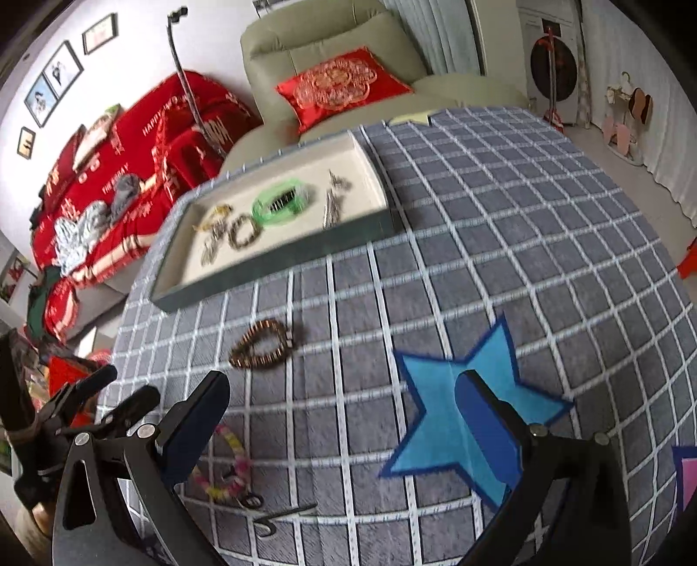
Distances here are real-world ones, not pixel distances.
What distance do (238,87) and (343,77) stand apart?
903 mm

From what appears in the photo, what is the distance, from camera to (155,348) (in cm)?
26.8

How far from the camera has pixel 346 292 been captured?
222 mm

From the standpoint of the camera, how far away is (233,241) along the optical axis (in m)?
0.309

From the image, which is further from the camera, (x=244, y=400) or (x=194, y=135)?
(x=194, y=135)

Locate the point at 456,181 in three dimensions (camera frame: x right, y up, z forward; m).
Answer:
(0.127, 0.128, 0.257)

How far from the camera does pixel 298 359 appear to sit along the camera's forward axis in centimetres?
20.2

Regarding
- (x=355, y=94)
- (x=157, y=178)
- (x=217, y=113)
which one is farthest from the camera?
(x=217, y=113)

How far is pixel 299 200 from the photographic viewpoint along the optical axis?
0.294 meters

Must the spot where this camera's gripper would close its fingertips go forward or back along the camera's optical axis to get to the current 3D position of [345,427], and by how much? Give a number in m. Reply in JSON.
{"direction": "forward", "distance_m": 0.035}

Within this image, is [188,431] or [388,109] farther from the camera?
[388,109]

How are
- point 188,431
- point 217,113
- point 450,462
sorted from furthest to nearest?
point 217,113, point 450,462, point 188,431

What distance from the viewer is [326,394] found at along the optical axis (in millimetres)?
180

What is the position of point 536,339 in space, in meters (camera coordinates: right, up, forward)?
(0.137, -0.029, 0.150)

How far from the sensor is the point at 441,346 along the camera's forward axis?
6.83 inches

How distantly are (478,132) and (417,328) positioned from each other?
332 mm

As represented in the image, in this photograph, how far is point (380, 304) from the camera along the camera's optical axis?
8.13 inches

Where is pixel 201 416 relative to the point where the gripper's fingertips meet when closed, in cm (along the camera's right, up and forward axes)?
(-5.2, -0.7, -4.8)

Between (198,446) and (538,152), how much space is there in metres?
0.439

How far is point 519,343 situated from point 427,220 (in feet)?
0.463

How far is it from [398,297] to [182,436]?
0.569 ft

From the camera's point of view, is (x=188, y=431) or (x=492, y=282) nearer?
(x=188, y=431)

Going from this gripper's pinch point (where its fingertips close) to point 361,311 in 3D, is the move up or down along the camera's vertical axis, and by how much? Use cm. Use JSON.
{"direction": "up", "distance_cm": 2.5}

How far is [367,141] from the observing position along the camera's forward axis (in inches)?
14.44

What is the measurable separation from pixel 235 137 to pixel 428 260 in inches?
50.32

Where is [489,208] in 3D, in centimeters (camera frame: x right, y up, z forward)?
(14.5, 8.7, 22.3)

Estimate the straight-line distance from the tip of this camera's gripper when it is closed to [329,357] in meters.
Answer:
0.067
